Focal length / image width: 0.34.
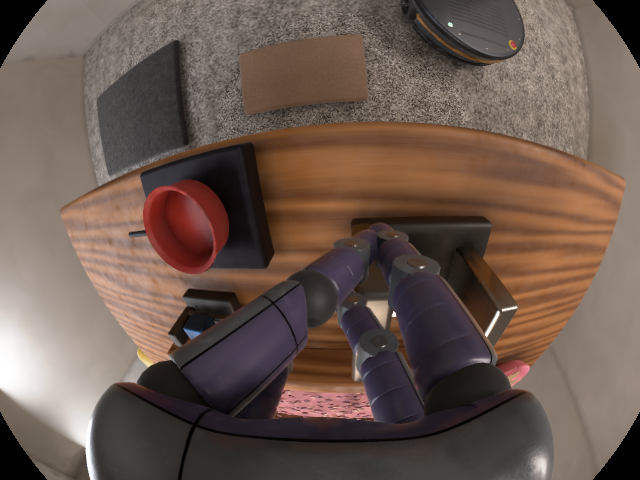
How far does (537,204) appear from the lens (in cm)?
25.1

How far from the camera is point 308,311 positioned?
73 mm

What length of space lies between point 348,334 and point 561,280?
2.164 feet

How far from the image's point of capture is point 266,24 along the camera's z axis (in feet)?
2.253

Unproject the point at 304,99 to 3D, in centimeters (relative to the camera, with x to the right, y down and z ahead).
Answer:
(-7.0, -63.5, 84.8)

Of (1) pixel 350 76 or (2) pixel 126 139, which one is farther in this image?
(2) pixel 126 139

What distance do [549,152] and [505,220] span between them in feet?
0.525

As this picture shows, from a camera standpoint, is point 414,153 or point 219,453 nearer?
point 219,453

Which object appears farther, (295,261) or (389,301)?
(295,261)

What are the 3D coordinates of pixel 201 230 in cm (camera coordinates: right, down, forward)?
(-17.0, -1.4, 28.3)

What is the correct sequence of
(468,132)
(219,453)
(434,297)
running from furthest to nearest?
(468,132), (434,297), (219,453)

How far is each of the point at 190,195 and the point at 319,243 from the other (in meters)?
0.196

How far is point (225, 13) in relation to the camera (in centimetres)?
63.5

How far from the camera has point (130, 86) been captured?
2.533 ft

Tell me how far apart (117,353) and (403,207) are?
2.530 m

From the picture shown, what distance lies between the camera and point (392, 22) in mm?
634

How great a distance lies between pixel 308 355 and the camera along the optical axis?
1.475 ft

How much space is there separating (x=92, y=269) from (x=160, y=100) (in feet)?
3.220

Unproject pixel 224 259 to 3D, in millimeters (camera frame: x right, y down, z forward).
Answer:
(-145, 30, 309)

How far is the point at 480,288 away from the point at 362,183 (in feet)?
0.661

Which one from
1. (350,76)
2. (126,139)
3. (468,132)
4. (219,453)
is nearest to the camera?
(219,453)

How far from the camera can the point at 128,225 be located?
1.186 ft

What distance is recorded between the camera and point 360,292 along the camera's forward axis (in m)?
0.165
